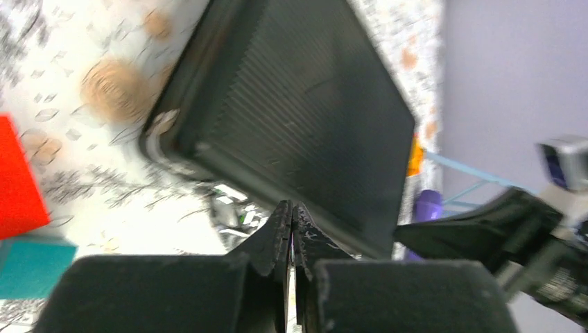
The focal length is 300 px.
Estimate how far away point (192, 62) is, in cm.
17.7
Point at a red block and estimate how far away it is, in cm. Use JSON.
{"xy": [23, 211], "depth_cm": 13.9}
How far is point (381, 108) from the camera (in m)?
0.32
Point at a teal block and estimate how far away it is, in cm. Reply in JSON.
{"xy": [35, 257], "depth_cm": 13.6}
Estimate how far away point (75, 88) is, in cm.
16.7
